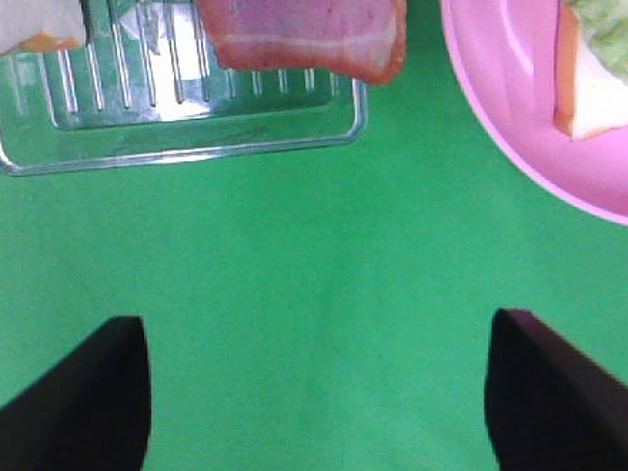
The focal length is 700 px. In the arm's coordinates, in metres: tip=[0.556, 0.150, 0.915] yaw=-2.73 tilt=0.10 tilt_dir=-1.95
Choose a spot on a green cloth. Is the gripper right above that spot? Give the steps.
Green cloth: at (316, 291)
Going straight down, the gripper lands at: (278, 125)
Error right in the image ≈ 0.017 m
Error up in the image ≈ -0.076 m
Image right, in the arm's axes = (cos(yaw), sin(yaw)) = (cos(-2.73), sin(-2.73)) = (-0.916, -0.400)
Image up, in the arm's axes = (-sin(yaw), cos(yaw)) = (0.400, -0.916)
Move = error right * image right + error up * image up = 0.017 * (-0.916, -0.400) + (-0.076) * (0.400, -0.916) = (-0.046, 0.063) m
Target = tip + move = (0.556, 0.150) + (-0.046, 0.063) = (0.510, 0.213) m
Distance to move = sqrt((-0.046)^2 + 0.063^2) = 0.078 m
Lined up (within 0.02 m)? 0.078 >= 0.02, so no
